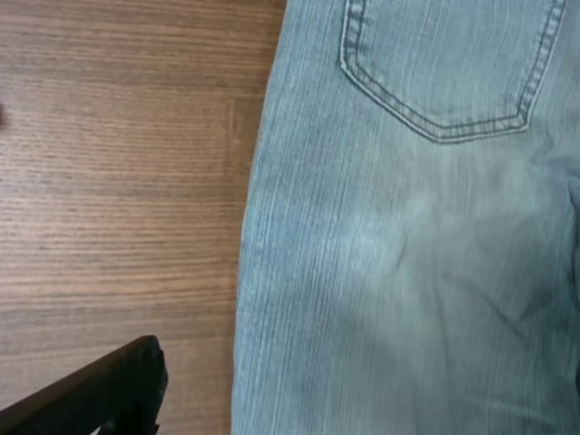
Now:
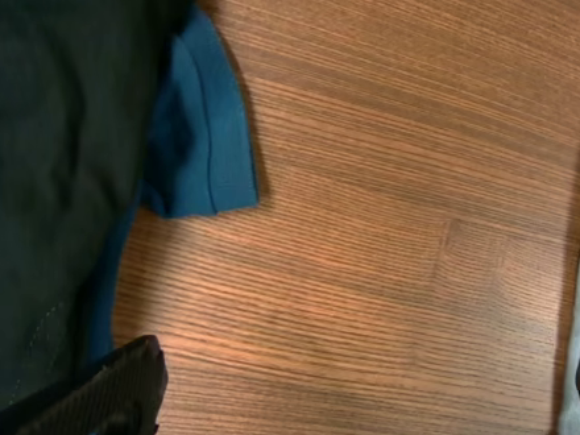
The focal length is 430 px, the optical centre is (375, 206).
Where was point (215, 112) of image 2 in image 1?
out of view
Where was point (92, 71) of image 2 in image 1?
out of view
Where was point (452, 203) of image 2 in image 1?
[232, 82]
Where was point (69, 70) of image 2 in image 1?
out of view
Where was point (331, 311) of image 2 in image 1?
[111, 224]
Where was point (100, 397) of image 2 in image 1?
on the gripper
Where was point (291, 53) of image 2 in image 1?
out of view
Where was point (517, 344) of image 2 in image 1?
[344, 219]
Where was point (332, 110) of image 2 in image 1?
[53, 1]
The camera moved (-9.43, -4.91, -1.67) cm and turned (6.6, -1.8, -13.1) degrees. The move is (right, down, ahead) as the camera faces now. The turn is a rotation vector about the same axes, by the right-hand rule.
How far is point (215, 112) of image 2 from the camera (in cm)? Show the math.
Same point in image 1: out of view, so can't triangulate
Depth by eye ≈ 19.3 cm
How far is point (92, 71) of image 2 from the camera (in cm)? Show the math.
Same point in image 1: out of view, so can't triangulate
Depth by eye ≈ 15.2 cm
